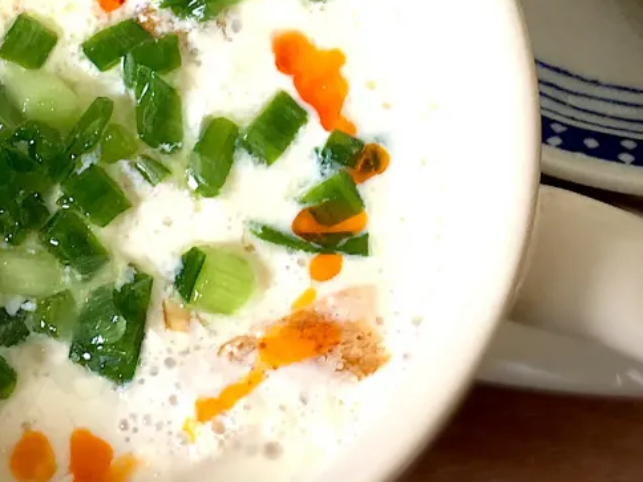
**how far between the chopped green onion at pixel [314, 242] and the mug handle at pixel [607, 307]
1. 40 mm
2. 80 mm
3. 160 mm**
1. 40 mm

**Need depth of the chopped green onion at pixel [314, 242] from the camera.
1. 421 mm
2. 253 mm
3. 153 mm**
2. 253 mm

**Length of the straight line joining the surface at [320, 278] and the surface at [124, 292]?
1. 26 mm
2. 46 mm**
1. 26 mm

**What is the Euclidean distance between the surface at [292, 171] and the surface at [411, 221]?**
17 mm

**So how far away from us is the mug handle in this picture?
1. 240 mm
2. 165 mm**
1. 240 mm

